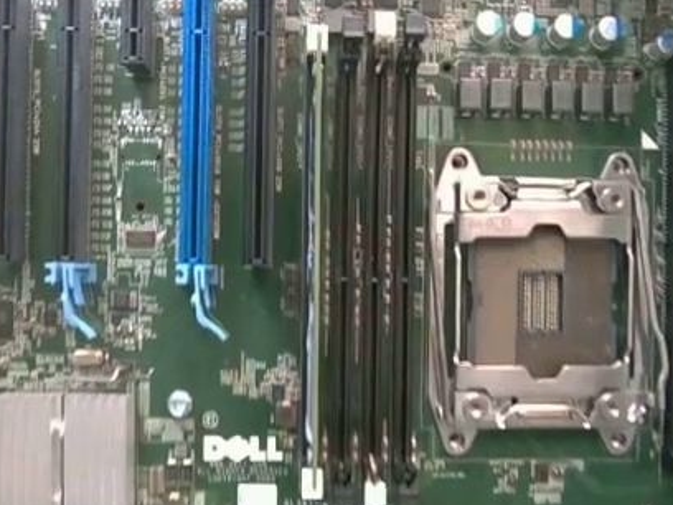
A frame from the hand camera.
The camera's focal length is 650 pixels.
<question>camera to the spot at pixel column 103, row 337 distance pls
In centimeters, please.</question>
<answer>21.3 centimeters</answer>
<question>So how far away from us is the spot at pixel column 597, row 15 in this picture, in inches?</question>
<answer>9.0 inches</answer>
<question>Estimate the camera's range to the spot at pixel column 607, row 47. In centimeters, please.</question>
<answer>22.4 centimeters</answer>
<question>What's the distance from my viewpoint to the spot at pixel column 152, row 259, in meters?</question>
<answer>0.215 meters</answer>
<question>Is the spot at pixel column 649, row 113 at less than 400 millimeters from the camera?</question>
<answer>Yes</answer>
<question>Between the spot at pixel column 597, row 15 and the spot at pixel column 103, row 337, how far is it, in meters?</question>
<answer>0.201 meters</answer>
